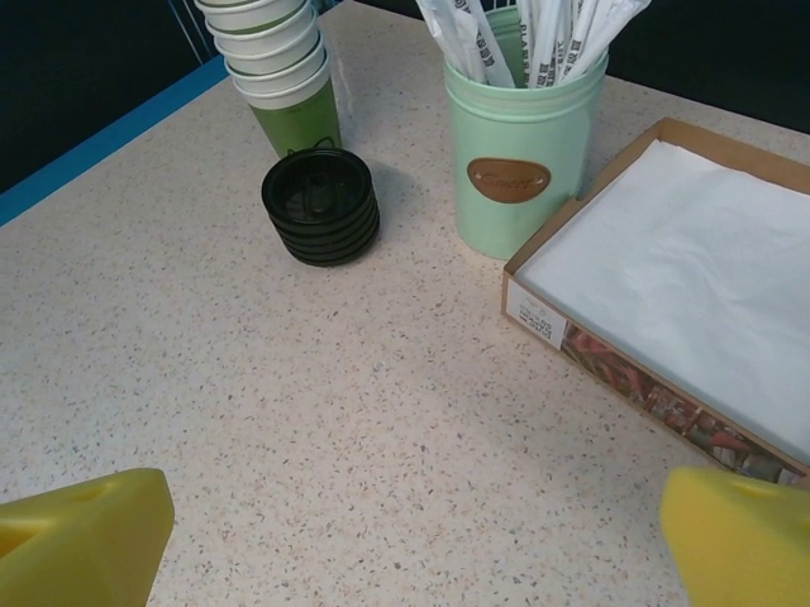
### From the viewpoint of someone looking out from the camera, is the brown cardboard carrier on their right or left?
right

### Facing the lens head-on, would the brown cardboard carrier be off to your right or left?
left

